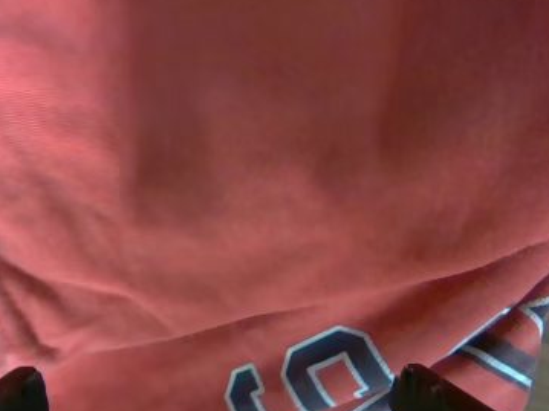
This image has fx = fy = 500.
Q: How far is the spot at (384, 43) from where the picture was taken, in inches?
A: approx. 4.9 inches
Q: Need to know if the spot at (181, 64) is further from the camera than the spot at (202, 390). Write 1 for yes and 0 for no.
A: 0
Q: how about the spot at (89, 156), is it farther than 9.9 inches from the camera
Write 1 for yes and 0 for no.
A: 0
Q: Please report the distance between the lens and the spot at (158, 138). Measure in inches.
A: approx. 5.0 inches
